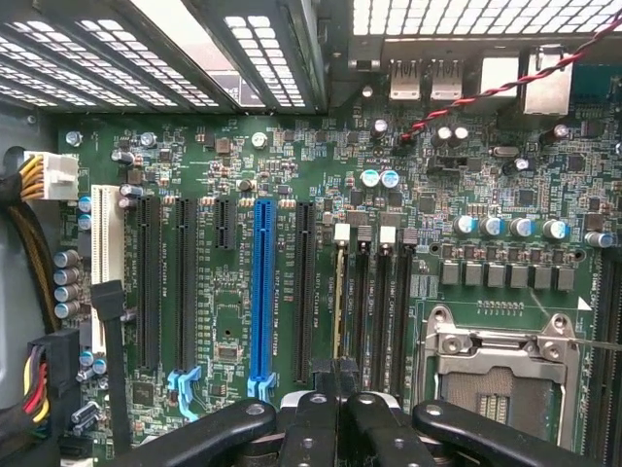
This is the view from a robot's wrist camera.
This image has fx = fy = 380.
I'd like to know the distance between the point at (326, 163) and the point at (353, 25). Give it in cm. 6.5
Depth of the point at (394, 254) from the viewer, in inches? 7.4
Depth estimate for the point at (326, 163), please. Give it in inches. 7.5
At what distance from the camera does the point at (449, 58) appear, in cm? 16.1
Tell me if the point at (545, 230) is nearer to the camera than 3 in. Nope.
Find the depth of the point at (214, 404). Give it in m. 0.205
